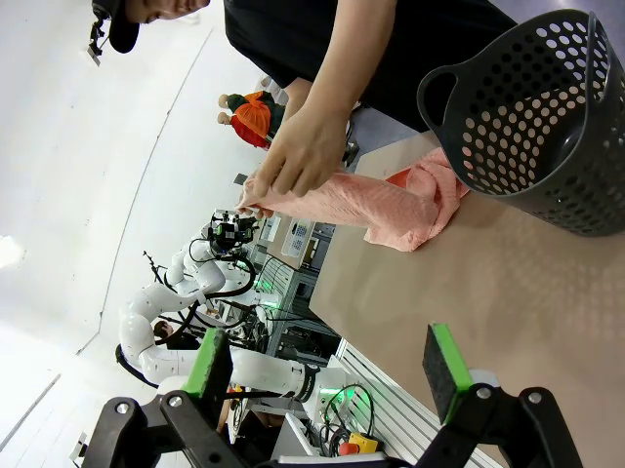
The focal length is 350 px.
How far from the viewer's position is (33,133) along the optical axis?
11.275 ft

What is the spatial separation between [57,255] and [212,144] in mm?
2618

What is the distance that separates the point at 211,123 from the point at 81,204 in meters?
2.021

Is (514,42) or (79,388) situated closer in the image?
(514,42)

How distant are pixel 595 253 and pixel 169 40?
16.081 feet

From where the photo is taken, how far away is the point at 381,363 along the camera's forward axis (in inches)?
28.71

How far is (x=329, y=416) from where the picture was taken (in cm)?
103.7

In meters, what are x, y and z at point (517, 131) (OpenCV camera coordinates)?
(0.288, -0.155, 0.426)

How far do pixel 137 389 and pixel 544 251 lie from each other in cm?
469.0

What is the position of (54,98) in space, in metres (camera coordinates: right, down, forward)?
(-3.392, -1.849, 3.452)

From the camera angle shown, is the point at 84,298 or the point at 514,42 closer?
the point at 514,42

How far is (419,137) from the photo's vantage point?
2.993 ft

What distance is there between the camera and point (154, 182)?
4.163 metres

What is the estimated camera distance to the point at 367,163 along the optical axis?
1.203 meters

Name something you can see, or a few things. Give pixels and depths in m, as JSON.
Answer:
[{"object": "towel", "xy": [391, 206], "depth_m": 0.604}, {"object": "basket", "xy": [546, 126], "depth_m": 0.419}]

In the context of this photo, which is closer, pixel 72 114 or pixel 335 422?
pixel 335 422

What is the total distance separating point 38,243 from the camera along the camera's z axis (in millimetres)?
3730

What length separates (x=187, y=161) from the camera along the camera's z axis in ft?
13.916
